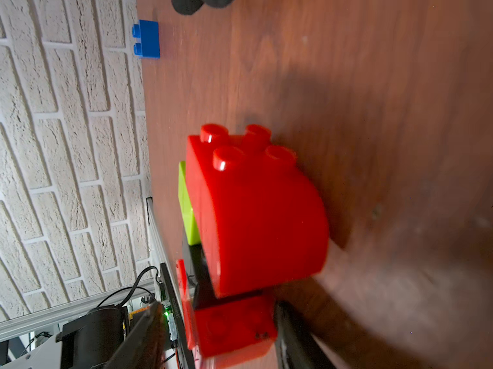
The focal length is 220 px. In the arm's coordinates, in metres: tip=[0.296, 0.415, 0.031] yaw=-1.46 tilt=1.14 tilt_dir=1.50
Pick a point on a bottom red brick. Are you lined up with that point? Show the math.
Bottom red brick: pixel (229, 330)
Going straight down, the gripper lands at: (263, 298)
Error right in the picture ≈ 0.012 m (as if seen from straight overhead; perspective puts the point's pixel left of the landing spot)
Error up in the picture ≈ 0.005 m (as if seen from straight overhead; perspective puts the point's pixel below the landing spot)
Picture right, in the arm's axes = (cos(yaw), sin(yaw)) = (cos(-1.46), sin(-1.46)) = (0.111, -0.994)
Picture up, in the arm's axes = (-sin(yaw), cos(yaw)) = (0.994, 0.111)
Move = error right × picture right + error up × picture up = 0.012 × (0.111, -0.994) + 0.005 × (0.994, 0.111) = (0.006, -0.011) m
Goal = tip + move = (0.296, 0.415) + (0.006, -0.011) = (0.302, 0.404) m
Distance to move = √(0.006² + (-0.011)²) = 0.013 m
Lined up (within 0.02 m)? 0.013 < 0.02, so yes
